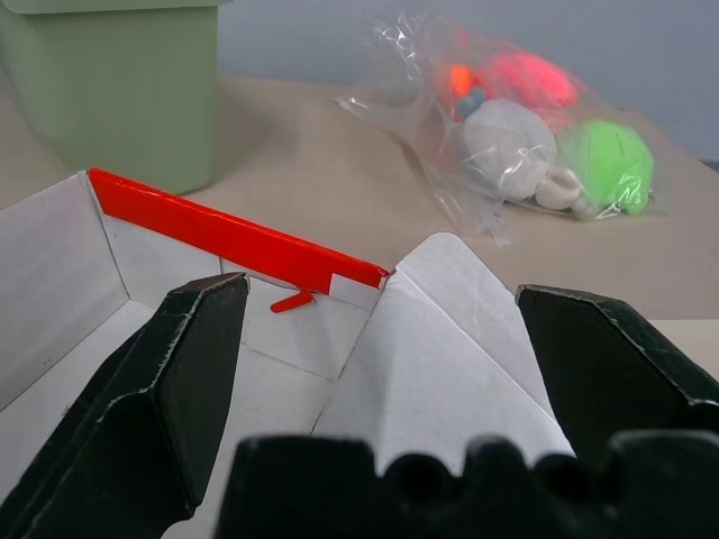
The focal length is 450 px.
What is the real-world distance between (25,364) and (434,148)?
0.983ft

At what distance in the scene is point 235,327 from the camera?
3.55 inches

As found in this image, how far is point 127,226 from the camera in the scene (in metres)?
0.216

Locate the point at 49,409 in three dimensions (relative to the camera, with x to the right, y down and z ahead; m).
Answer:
(-0.138, 0.065, 0.199)

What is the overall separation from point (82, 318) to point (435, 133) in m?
0.278

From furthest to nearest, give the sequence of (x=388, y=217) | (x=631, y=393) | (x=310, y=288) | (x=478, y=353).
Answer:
(x=388, y=217), (x=310, y=288), (x=478, y=353), (x=631, y=393)

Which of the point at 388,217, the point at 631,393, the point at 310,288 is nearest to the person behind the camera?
the point at 631,393

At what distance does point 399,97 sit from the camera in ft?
1.349

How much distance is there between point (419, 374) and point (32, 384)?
18.5cm

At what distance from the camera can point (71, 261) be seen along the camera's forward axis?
0.697 ft

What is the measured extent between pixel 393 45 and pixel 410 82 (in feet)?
0.134

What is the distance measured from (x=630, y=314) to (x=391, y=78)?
386 mm

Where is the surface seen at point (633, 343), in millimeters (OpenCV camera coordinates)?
(42, 12, 66)

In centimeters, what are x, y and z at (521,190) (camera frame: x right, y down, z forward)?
(13.5, -6.1, 35.7)

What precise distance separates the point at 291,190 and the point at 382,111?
144 mm

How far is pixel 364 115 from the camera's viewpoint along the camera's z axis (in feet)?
1.496

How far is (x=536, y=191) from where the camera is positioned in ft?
1.175

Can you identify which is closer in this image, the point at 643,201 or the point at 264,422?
the point at 264,422

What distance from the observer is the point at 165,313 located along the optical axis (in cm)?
6.9

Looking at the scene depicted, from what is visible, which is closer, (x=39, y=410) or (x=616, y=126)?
(x=39, y=410)

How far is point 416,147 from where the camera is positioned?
0.380 meters

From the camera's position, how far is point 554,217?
370mm

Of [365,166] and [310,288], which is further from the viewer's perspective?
[365,166]
